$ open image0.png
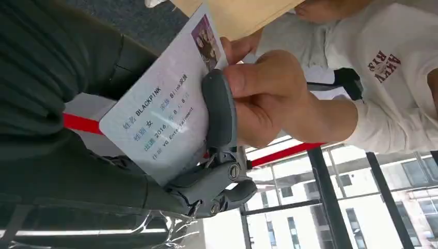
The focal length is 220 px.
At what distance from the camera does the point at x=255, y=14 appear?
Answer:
21.8 inches
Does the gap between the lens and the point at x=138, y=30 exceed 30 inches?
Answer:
yep
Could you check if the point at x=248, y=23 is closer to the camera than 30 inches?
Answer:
yep
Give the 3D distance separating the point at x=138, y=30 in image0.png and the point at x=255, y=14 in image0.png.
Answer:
39.8 inches
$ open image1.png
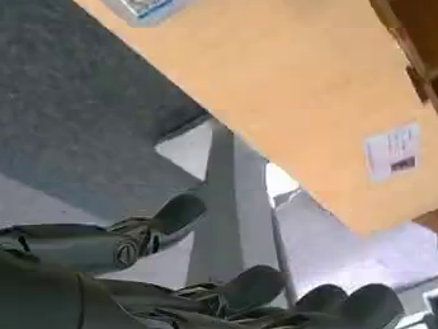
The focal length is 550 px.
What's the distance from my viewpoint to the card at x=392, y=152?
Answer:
21.0 inches
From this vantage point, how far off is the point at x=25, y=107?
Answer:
54.5 inches
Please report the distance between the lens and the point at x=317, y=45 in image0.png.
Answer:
30.9 inches
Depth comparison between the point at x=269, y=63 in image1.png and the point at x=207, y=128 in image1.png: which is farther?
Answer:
the point at x=207, y=128 in image1.png
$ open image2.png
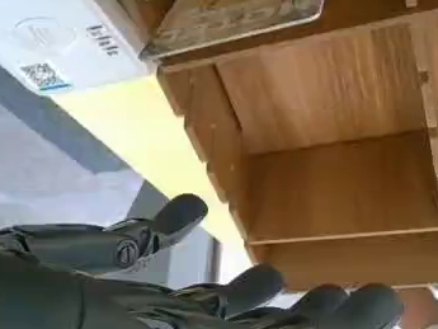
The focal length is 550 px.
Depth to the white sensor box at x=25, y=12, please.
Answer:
10.7 inches
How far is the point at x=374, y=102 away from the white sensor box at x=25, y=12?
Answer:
6.8 inches
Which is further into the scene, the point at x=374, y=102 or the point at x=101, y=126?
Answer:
the point at x=101, y=126
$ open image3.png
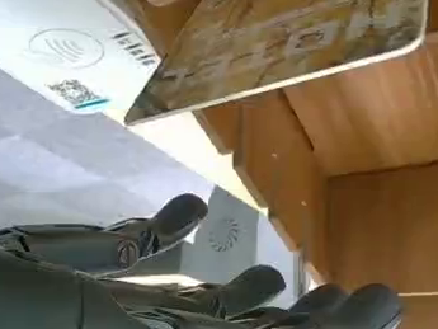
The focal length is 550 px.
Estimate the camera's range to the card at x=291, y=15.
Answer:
3.8 inches
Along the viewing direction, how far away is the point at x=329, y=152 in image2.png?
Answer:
10.9 inches
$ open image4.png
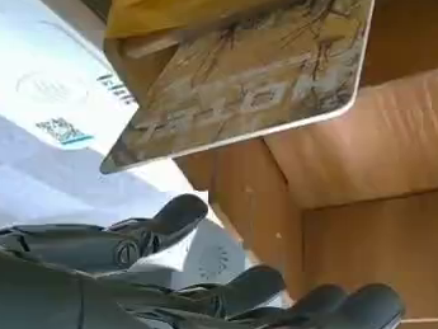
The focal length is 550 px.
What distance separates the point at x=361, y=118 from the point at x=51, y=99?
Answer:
5.5 inches
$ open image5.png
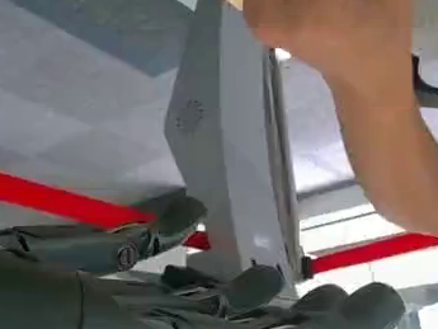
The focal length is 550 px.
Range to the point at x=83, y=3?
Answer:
65.0 inches
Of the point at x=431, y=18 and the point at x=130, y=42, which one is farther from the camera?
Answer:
the point at x=130, y=42
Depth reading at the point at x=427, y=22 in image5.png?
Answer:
33.9 inches
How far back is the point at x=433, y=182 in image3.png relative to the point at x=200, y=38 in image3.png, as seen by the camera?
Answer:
3.7 inches
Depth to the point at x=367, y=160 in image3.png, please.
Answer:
8.6 inches
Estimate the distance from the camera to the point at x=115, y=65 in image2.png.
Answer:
11.9 inches
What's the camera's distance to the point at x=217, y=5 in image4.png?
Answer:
5.4 inches
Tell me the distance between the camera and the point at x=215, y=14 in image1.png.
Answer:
13.6 inches
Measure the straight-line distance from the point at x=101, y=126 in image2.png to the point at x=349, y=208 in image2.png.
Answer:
8.8 inches
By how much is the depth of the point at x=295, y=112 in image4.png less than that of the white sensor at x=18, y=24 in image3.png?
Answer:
5.2 inches
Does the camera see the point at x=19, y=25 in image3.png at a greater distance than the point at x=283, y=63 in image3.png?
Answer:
yep
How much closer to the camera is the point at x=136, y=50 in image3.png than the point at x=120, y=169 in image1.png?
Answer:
56.9 inches
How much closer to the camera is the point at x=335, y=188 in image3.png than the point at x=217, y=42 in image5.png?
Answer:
45.9 inches
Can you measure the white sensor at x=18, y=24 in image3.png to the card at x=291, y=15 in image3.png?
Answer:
6.2 inches
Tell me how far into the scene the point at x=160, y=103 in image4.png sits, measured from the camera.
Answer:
4.7 inches
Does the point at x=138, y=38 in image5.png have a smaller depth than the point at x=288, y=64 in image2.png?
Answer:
nope
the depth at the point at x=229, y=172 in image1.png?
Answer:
57.5 inches
